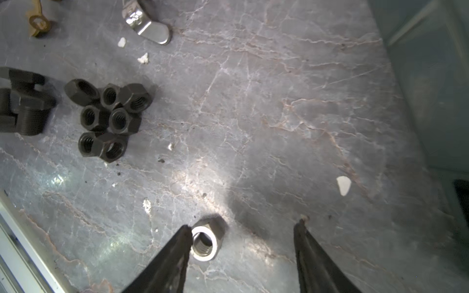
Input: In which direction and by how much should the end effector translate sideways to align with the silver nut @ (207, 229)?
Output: The off-center distance of the silver nut @ (207, 229) from the gripper centerline is 2.3cm to the left.
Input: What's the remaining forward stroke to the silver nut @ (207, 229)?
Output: The axial distance from the jaws to the silver nut @ (207, 229) is 1.9cm.
